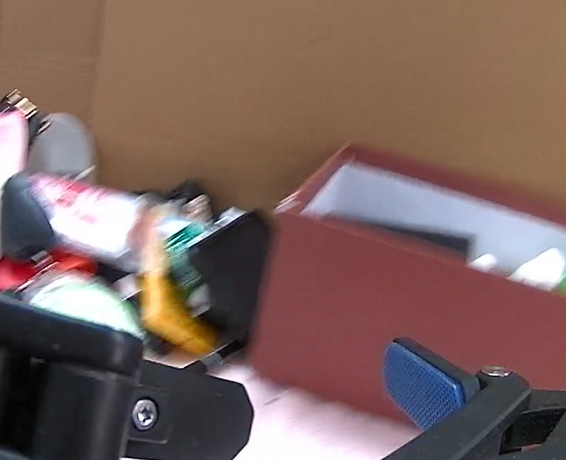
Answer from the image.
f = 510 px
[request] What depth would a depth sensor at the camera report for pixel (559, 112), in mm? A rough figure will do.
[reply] Relative to the camera, pixel (559, 112) sits at a depth of 354 millimeters.
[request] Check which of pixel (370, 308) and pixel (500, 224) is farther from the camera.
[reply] Measured from the camera, the farther of pixel (370, 308) and pixel (500, 224) is pixel (500, 224).
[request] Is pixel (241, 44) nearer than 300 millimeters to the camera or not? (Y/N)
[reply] N
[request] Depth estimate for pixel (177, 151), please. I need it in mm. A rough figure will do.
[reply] The z-distance from the camera to pixel (177, 151) is 438 millimeters.
